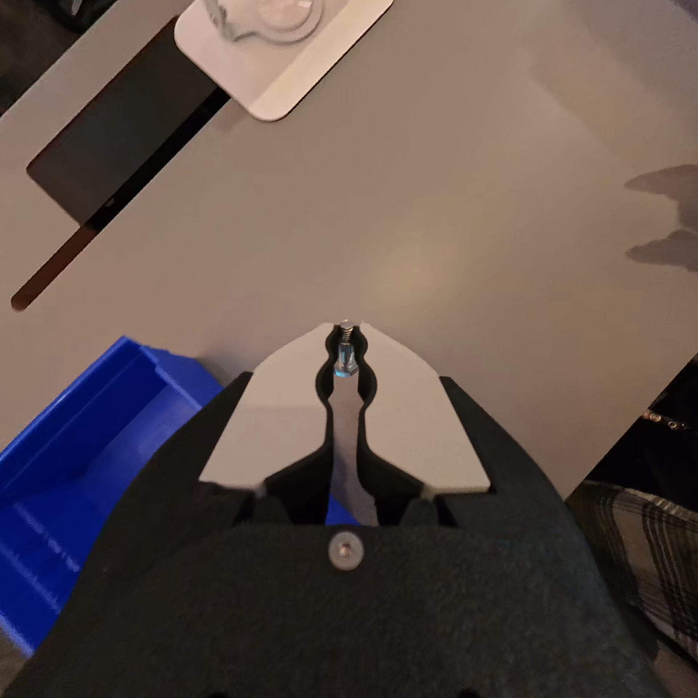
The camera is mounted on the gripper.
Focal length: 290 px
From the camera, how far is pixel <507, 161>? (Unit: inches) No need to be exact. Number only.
13

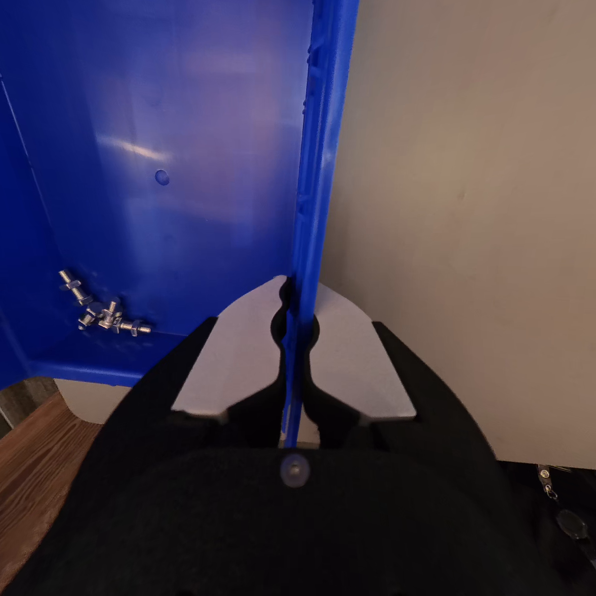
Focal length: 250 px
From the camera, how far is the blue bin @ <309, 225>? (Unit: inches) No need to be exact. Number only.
3

